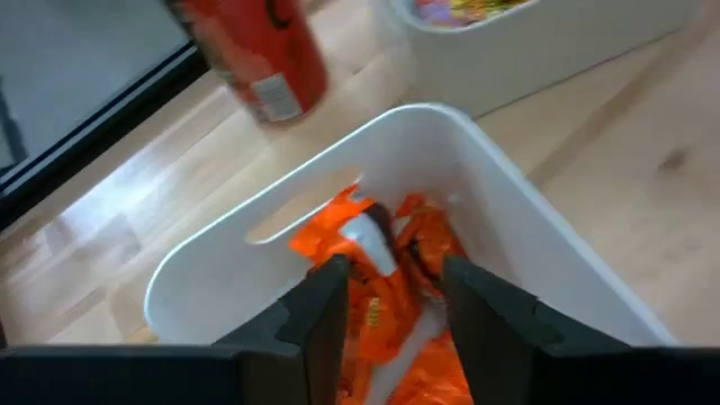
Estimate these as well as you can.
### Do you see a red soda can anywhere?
yes

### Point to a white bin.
[529, 243]

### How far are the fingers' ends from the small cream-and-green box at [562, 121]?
small cream-and-green box not found

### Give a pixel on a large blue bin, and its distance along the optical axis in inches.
large blue bin not visible

